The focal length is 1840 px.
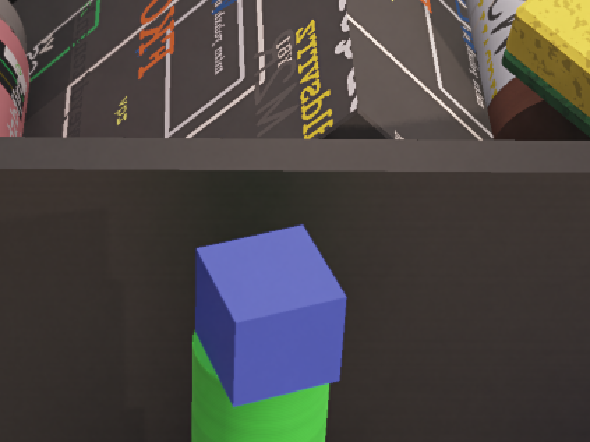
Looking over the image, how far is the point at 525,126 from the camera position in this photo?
534 mm

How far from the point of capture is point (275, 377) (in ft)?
1.181

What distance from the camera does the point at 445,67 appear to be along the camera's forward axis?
0.516 meters

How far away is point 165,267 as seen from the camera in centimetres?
41.2

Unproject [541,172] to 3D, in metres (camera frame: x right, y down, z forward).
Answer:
(0.053, -0.011, 0.399)

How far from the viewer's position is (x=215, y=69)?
1.682ft

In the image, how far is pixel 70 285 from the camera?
415mm

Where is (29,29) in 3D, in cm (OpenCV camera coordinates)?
(-9.1, -6.6, 63.0)

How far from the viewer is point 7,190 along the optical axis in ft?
1.300

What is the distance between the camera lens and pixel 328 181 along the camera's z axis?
15.69 inches

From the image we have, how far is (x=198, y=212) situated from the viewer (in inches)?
15.85
